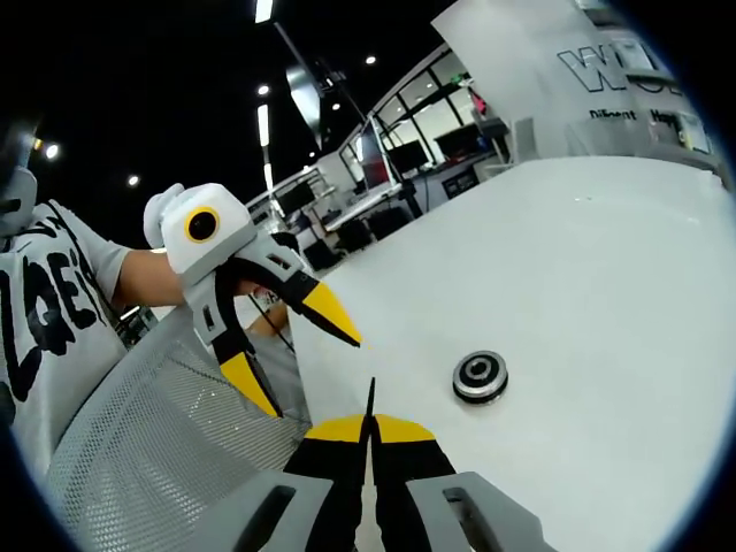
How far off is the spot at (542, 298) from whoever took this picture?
Roughly 0.206 metres.
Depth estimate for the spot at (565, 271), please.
Roughly 0.214 metres.
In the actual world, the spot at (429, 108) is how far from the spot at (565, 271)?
Roughly 3.993 metres.
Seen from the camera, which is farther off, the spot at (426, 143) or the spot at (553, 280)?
The spot at (426, 143).
